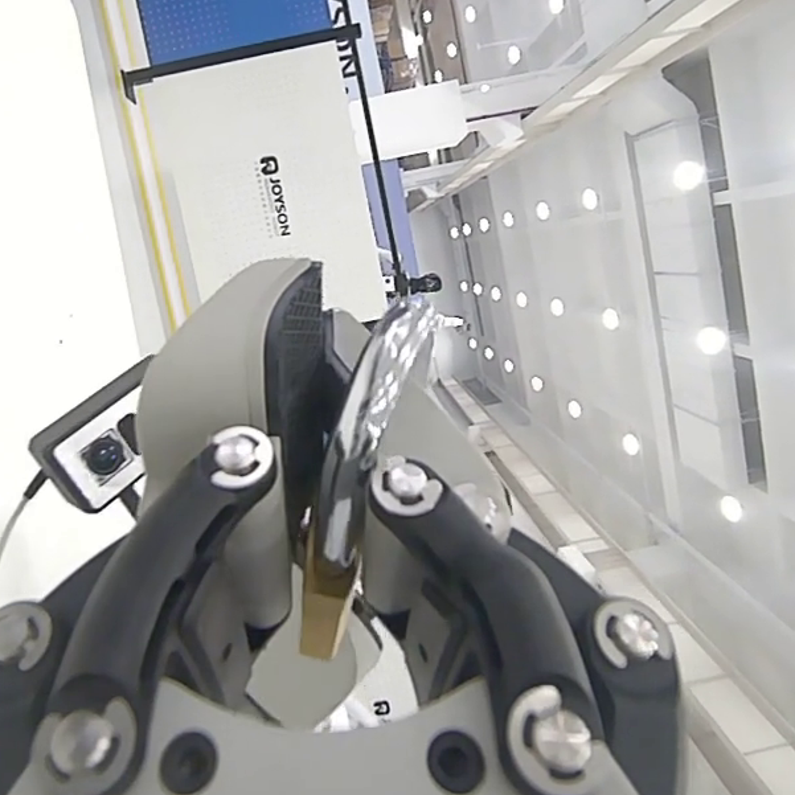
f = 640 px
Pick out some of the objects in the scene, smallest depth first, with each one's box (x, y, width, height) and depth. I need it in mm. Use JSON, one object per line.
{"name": "small camera", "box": [81, 433, 49, 47], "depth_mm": 251}
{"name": "white barrier panel", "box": [138, 42, 247, 278], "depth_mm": 3048}

